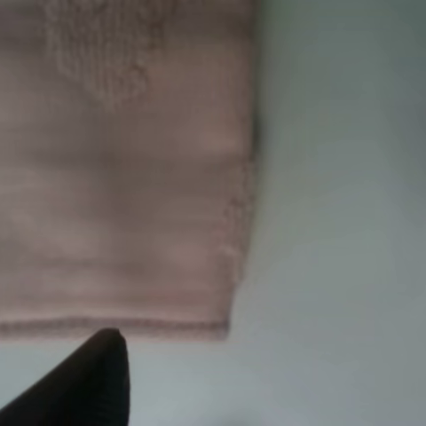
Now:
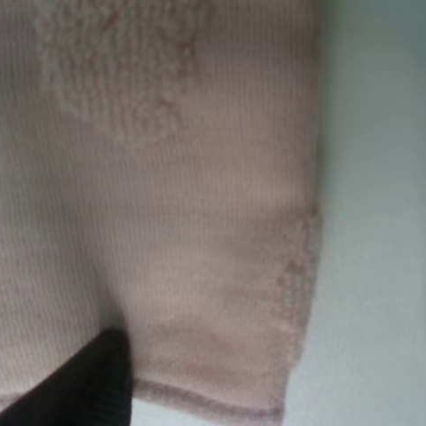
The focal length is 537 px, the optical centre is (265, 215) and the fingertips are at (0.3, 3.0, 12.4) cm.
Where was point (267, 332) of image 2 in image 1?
[216, 257]
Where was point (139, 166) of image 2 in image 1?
[116, 116]
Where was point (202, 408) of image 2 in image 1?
[163, 330]
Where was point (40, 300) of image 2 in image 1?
[29, 232]
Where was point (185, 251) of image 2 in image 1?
[149, 191]
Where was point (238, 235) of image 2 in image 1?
[192, 177]
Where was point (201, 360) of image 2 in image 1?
[160, 287]
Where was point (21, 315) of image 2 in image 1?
[13, 246]
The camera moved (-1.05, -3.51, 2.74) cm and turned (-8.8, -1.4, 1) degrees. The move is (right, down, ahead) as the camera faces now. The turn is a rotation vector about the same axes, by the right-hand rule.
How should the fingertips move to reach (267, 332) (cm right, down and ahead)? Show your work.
In image 1: (216, 257)
Lens distortion: small
Corrected for the turn = (216, 257) rotated by (8.8, 1.4, -1) degrees = (229, 175)
Shift in y = 175 - 332 = -157 px
Pixels from centre = 175 - 215 = -40 px
Depth = (focal length * move down - pixels from centre * move ahead) / shift = (537 * (-3.51) - (-40) * 2.74) / (-157) = (-1884.87 - (-109.6)) / (-157) = -1775.27 / (-157) = 11.3 cm
Right of the camera = (x - centre x) * depth / focal length = (267 - 265) * 11.3 / 537 = 0.0 cm
Down from the camera = (y - centre y) * depth / focal length = (332 - 215) * 11.3 / 537 = 2.5 cm
Offset = (right, down, depth) - fingertips = (0.0, 2.5, 11.3) - (0.3, 3.0, 12.4) = (-0.3, -0.5, -1.1) cm
Is that point where the fingertips would close? yes
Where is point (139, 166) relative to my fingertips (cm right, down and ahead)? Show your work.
In image 1: (116, 116)
Lens distortion: small
Corrected for the turn = (116, 116) rotated by (8.8, 1.4, -1) degrees = (122, 31)
Shift in y = 31 - 166 = -135 px
Pixels from centre = 31 - 215 = -184 px
Depth = (focal length * move down - pixels from centre * move ahead) / shift = (537 * (-3.51) - (-184) * 2.74) / (-135) = (-1884.87 - (-504.16)) / (-135) = -1380.71 / (-135) = 10.2 cm
Right of the camera = (x - centre x) * depth / focal length = (139 - 265) * 10.2 / 537 = -2.4 cm
Down from the camera = (y - centre y) * depth / focal length = (166 - 215) * 10.2 / 537 = -0.9 cm
Offset = (right, down, depth) - fingertips = (-2.4, -0.9, 10.2) - (0.3, 3.0, 12.4) = (-2.7, -3.9, -2.2) cm
Is that point where the fingertips would close? no
